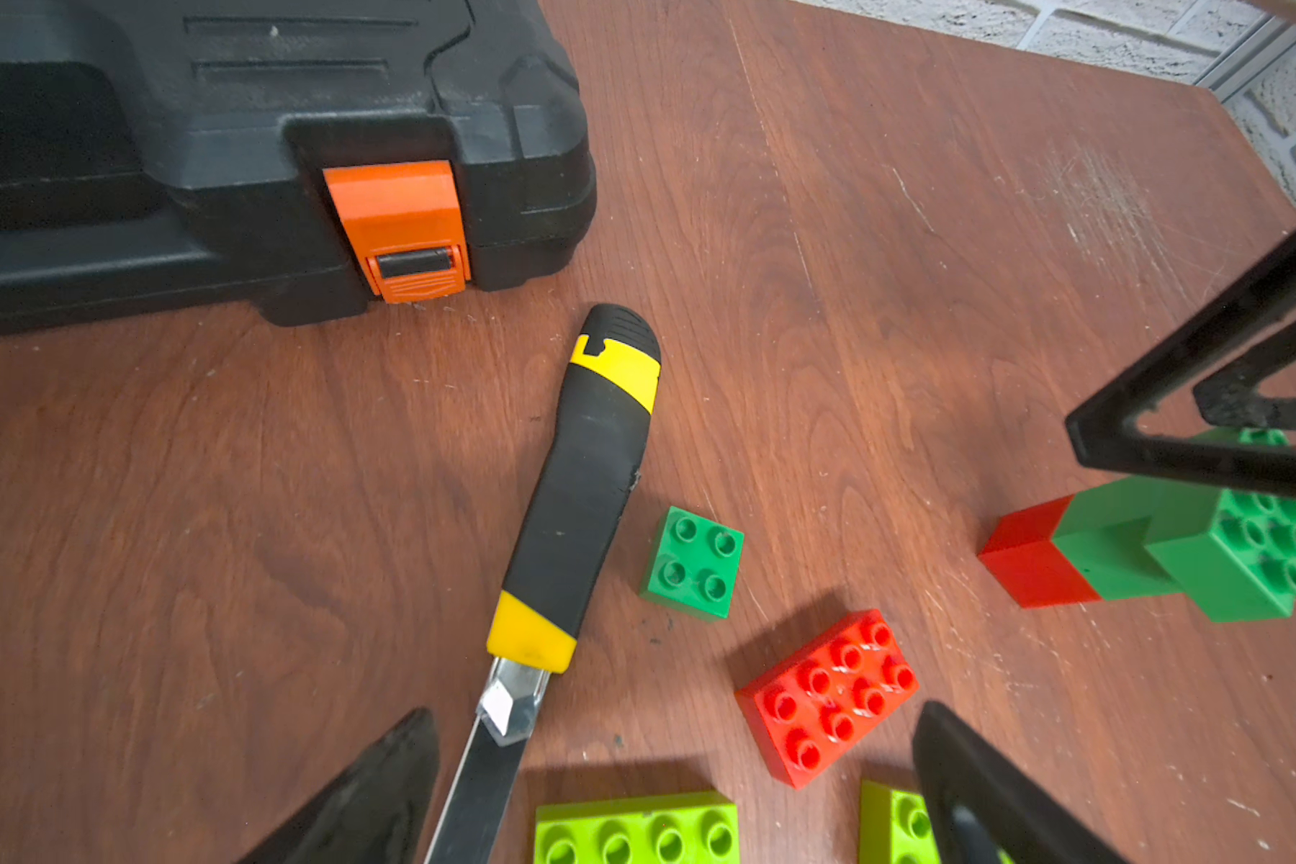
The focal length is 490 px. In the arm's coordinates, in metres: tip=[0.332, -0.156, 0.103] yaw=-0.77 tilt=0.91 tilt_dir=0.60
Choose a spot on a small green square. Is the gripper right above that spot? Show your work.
Small green square: at (693, 568)
Going straight down, the gripper lands at: (618, 697)
Offset right in the image ≈ 0.024 m
Offset up in the image ≈ 0.041 m
Image right, in the arm's axes = (cos(yaw), sin(yaw)) = (cos(-0.77), sin(-0.77)) = (0.718, -0.696)
Image up, in the arm's axes = (-sin(yaw), cos(yaw)) = (0.696, 0.718)
Move = offset right × image right + offset up × image up = 0.024 × (0.718, -0.696) + 0.041 × (0.696, 0.718) = (0.046, 0.013) m
Target = tip + move = (0.332, -0.156) + (0.046, 0.013) = (0.378, -0.143) m
Distance to move = √(0.046² + 0.013²) = 0.048 m
Lined up (within 0.02 m)? 0.048 ≥ 0.02, so no
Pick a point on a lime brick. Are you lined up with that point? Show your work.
Lime brick: at (664, 829)
Going straight down, the gripper lands at: (618, 697)
Offset right in the image ≈ 0.014 m
Offset up in the image ≈ -0.033 m
Image right, in the arm's axes = (cos(yaw), sin(yaw)) = (cos(-0.77), sin(-0.77)) = (0.718, -0.696)
Image up, in the arm's axes = (-sin(yaw), cos(yaw)) = (0.696, 0.718)
Move = offset right × image right + offset up × image up = 0.014 × (0.718, -0.696) + (-0.033) × (0.696, 0.718) = (-0.013, -0.033) m
Target = tip + move = (0.332, -0.156) + (-0.013, -0.033) = (0.319, -0.189) m
Distance to move = √((-0.013)² + (-0.033)²) = 0.035 m
Lined up (within 0.02 m)? 0.035 ≥ 0.02, so no
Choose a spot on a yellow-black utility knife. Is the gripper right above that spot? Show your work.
Yellow-black utility knife: at (587, 478)
Going straight down, the gripper lands at: (618, 697)
Offset right in the image ≈ -0.017 m
Offset up in the image ≈ 0.071 m
Image right, in the arm's axes = (cos(yaw), sin(yaw)) = (cos(-0.77), sin(-0.77)) = (0.718, -0.696)
Image up, in the arm's axes = (-sin(yaw), cos(yaw)) = (0.696, 0.718)
Move = offset right × image right + offset up × image up = -0.017 × (0.718, -0.696) + 0.071 × (0.696, 0.718) = (0.037, 0.063) m
Target = tip + move = (0.332, -0.156) + (0.037, 0.063) = (0.369, -0.093) m
Distance to move = √(0.037² + 0.063²) = 0.073 m
Lined up (within 0.02 m)? 0.073 ≥ 0.02, so no
